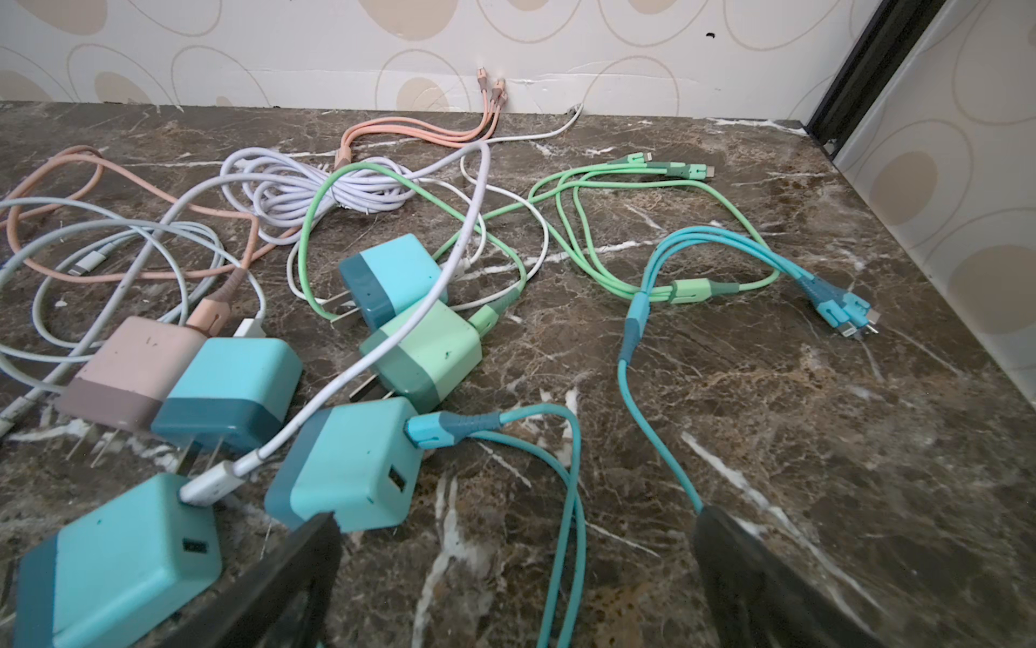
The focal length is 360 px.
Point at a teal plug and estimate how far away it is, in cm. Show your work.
Location: (390, 275)
Endpoints: (352, 300), (426, 251)
Apparent span = √((426 - 352)² + (300 - 251)²) = 89 px
True span ≈ 4.6 cm
Depth = focal length × true span / apparent span = 360 × 4.6 / 89 = 18.6 cm
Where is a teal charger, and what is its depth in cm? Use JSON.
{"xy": [228, 401], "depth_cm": 15.4}
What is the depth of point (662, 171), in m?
0.288
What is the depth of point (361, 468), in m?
0.124
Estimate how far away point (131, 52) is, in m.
0.375
